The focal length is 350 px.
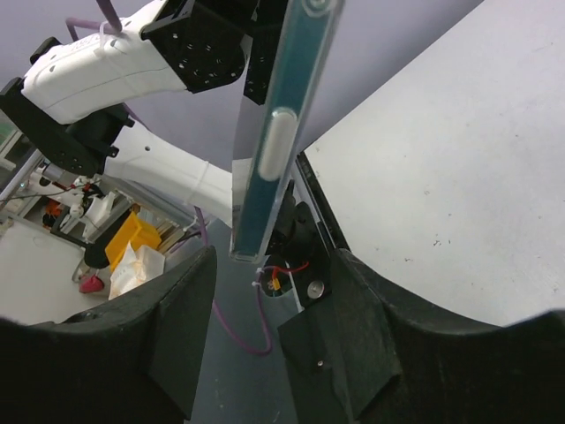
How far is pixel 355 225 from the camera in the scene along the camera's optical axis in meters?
0.552

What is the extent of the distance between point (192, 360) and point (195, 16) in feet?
0.680

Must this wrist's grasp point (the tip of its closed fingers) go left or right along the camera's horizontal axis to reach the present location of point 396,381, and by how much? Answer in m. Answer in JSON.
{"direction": "right", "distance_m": 0.026}

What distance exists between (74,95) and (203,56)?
161mm

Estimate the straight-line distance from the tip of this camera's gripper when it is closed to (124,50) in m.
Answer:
0.222

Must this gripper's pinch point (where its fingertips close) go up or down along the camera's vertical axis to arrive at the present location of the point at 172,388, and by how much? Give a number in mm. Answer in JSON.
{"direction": "down", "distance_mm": 27}

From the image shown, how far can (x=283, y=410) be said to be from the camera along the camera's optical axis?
0.466 m

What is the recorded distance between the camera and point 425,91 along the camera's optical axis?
23.64 inches

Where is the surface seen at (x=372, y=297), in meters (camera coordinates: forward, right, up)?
(0.090, 0.024, -0.023)

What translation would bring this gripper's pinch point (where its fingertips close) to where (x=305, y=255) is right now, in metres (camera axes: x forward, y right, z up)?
(0.401, 0.041, -0.052)

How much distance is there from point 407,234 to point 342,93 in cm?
38.0

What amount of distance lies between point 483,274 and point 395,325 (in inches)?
15.03

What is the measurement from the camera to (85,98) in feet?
1.071

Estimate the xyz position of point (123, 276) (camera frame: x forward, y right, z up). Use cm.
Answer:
(85.2, -38.8, -16.1)

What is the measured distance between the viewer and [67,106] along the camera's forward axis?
0.339 meters

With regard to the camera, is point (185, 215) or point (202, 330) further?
point (185, 215)

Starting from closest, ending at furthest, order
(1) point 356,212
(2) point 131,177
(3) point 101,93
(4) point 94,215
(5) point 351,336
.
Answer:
(5) point 351,336 < (3) point 101,93 < (2) point 131,177 < (1) point 356,212 < (4) point 94,215

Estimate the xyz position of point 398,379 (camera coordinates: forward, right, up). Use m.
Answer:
(0.069, 0.024, -0.034)

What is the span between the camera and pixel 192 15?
0.729 feet

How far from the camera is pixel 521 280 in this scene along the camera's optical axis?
1.185 ft

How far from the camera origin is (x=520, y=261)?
0.371 metres

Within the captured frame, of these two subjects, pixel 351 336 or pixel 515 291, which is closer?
pixel 351 336

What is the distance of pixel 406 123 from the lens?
1.935 feet

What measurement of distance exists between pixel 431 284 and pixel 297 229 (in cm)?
20.3

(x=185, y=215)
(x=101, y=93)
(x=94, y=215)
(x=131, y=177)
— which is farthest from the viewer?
(x=94, y=215)

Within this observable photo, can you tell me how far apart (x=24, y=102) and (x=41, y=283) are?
8.365 ft

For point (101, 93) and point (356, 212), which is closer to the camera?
point (101, 93)
